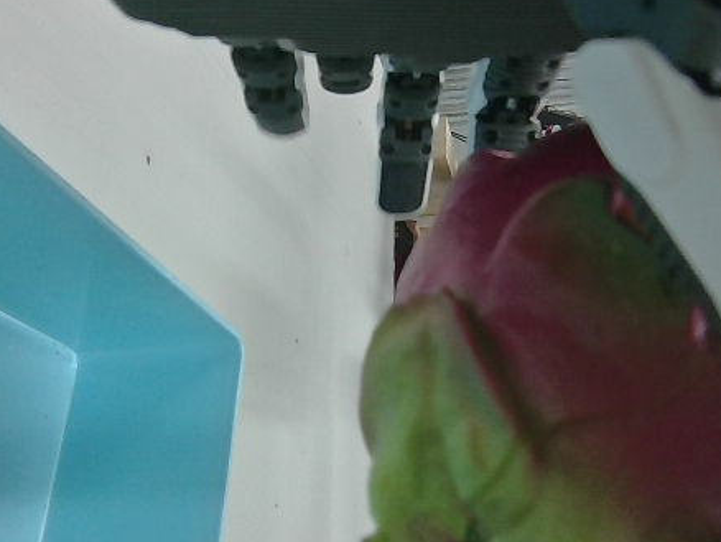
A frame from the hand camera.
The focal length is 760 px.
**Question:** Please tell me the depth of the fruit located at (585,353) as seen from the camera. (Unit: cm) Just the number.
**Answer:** 10.3

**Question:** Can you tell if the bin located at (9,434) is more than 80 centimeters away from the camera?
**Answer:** No

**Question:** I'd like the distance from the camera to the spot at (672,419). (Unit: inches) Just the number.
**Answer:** 3.9

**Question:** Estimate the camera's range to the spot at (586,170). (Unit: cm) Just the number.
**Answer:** 11.0

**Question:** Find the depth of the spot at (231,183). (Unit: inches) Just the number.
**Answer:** 27.3

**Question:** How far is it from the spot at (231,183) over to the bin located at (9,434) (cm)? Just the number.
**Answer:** 35.4

